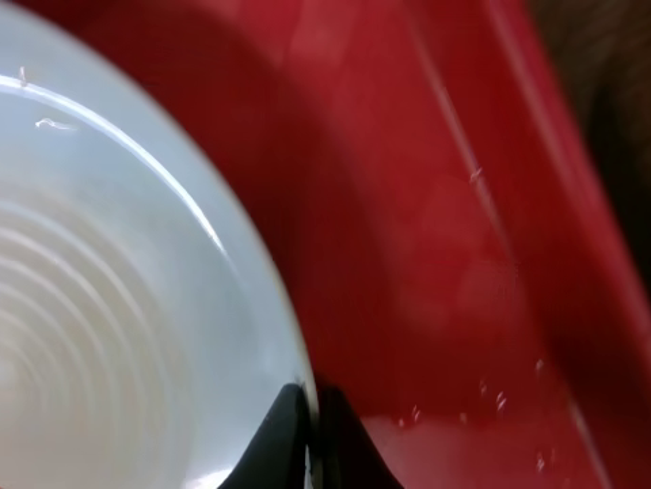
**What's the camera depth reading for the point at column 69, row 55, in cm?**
10.2 centimetres

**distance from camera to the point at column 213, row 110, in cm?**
10.0 centimetres

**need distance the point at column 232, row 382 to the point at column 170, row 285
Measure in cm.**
2.7 centimetres

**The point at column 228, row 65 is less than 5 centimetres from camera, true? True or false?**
false

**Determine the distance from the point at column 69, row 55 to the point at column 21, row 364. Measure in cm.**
7.9 centimetres

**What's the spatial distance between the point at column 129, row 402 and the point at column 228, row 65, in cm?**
8.5 centimetres

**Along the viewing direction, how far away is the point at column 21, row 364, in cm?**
11.1 centimetres

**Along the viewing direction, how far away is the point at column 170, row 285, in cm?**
10.4 centimetres

